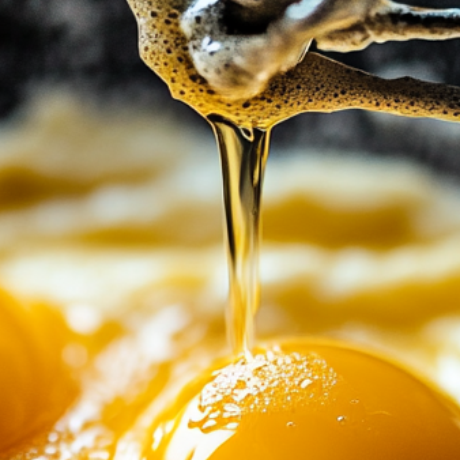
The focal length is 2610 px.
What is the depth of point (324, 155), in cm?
31.8
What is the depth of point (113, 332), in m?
0.290
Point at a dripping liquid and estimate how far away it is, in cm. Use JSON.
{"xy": [242, 223], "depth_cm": 24.9}
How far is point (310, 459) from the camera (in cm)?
24.5
